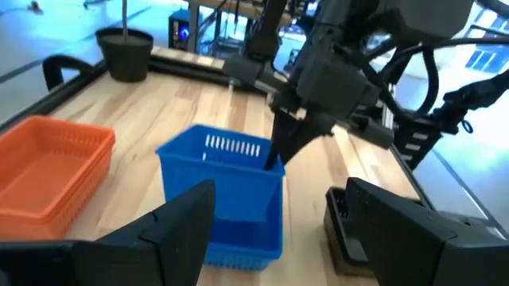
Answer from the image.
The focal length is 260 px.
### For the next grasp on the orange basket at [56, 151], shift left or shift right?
left

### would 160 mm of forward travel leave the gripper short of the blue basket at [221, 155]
yes

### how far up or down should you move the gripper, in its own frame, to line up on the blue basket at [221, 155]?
7.8 cm down

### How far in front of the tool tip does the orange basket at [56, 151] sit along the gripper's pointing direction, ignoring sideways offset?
25.5 cm

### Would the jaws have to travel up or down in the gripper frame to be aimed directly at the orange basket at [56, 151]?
down

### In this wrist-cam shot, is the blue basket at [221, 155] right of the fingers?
no

